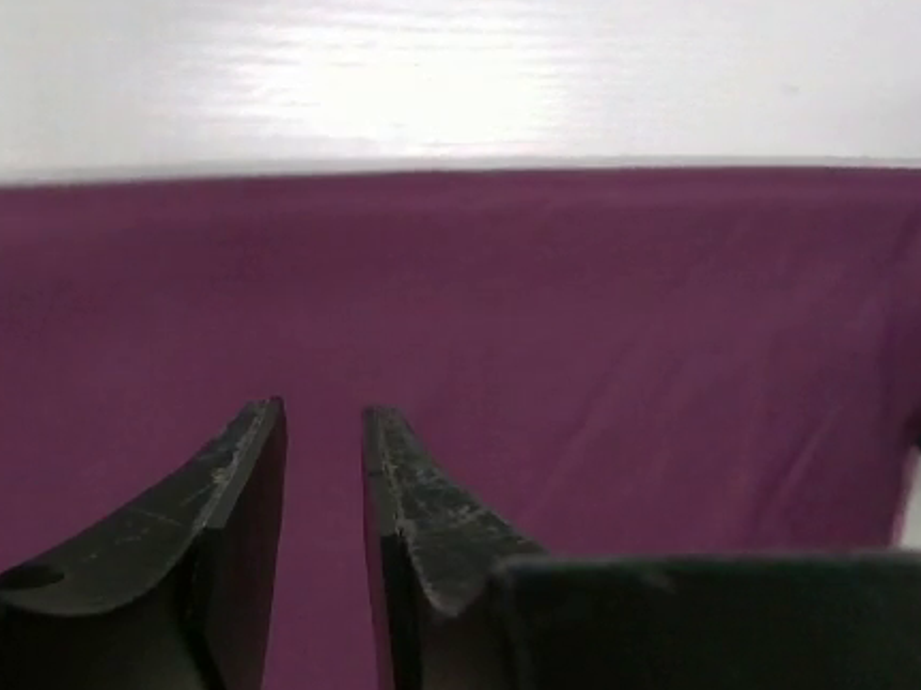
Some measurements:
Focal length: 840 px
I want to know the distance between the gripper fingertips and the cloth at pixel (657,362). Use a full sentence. The cloth is located 7.7 in from the end effector's fingertips.
